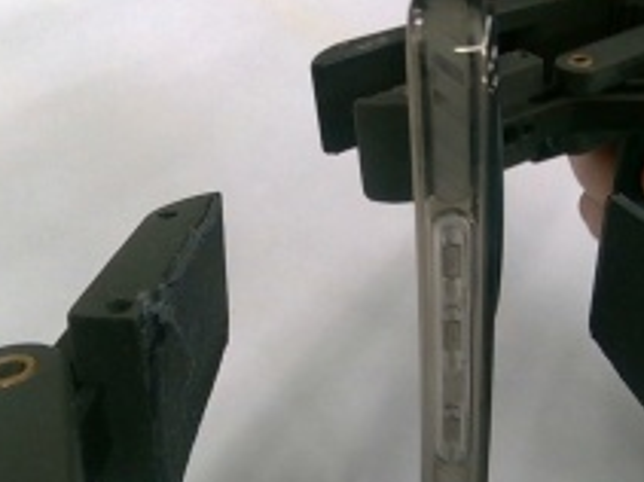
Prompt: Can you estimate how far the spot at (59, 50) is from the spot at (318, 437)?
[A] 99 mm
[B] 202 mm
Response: [B] 202 mm

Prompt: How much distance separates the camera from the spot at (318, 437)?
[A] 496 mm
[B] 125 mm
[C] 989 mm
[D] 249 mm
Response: [D] 249 mm

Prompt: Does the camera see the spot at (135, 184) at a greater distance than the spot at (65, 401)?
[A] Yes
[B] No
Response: [A] Yes

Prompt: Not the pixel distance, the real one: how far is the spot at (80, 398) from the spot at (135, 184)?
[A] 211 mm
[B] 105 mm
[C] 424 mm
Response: [A] 211 mm

